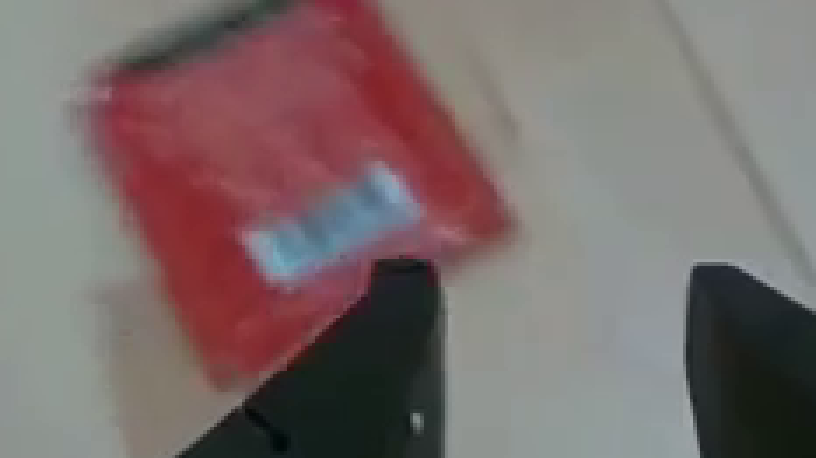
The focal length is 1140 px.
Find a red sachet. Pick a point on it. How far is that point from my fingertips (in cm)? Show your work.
Where the fingertips would meet: pixel (568, 303), depth ≈ 10.9 cm
Red sachet: pixel (288, 176), depth ≈ 22.4 cm
Ahead = object depth − fingertip depth = 22.4 − 10.9 = 11.5 cm
Right of the fingertips ≈ -4.4 cm
Down from the fingertips ≈ -0.5 cm
Total distance = √(ahead² + right² + down²) = √(11.5² + (-4.4)² + (-0.5)²) = 12.3 cm
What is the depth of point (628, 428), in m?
0.205
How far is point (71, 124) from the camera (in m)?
0.234
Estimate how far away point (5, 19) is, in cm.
24.7
